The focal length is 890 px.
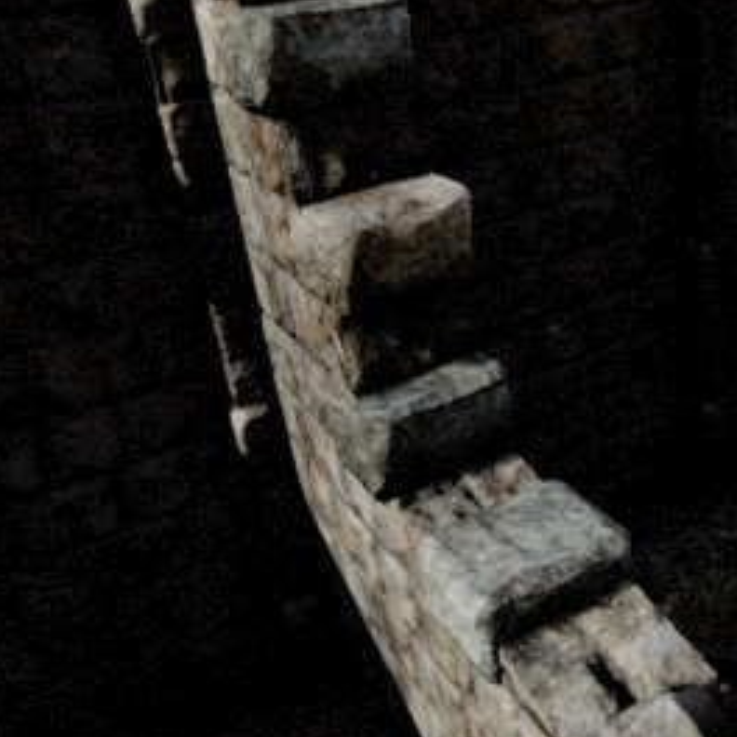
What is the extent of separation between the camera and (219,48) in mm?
5243

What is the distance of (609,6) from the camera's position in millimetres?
6858

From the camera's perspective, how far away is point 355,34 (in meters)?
4.60

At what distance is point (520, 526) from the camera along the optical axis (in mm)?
4238

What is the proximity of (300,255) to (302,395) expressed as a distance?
121 cm

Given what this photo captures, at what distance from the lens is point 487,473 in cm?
476

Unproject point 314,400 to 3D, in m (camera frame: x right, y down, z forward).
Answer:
(-0.28, 0.20, 5.59)

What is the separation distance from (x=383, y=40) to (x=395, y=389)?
1.79m

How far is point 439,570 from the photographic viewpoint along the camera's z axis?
412 centimetres

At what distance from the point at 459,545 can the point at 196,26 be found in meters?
3.42

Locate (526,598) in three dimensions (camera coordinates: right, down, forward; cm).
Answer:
(70, 101, 385)

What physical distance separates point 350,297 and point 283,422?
229 cm

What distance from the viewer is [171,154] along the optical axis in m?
5.81

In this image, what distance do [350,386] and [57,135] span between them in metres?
2.45

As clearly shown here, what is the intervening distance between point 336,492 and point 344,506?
0.13 meters

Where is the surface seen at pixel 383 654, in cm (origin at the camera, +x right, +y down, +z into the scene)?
(14, 187, 594)

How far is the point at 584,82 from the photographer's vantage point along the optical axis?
6.98 metres

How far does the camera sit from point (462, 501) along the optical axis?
4.61 metres
